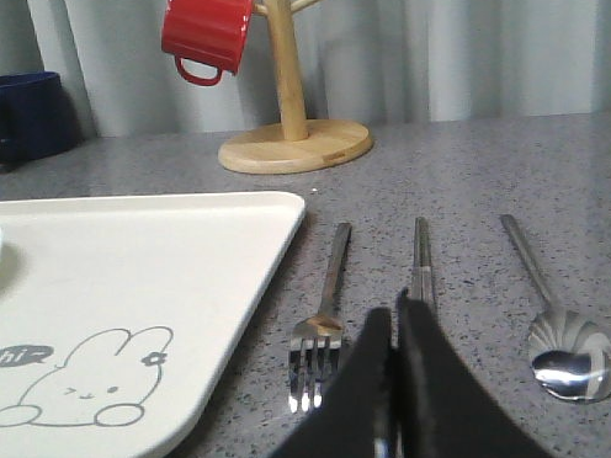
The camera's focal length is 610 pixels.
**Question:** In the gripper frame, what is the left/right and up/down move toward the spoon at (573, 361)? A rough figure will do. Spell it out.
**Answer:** seven centimetres right / nine centimetres down

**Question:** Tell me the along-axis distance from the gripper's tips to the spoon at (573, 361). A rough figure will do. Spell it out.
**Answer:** twelve centimetres

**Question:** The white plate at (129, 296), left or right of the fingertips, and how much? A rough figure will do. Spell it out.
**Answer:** fifteen centimetres left

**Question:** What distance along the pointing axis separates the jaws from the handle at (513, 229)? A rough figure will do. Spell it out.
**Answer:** twenty-six centimetres

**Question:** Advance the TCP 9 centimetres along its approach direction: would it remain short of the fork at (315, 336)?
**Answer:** yes

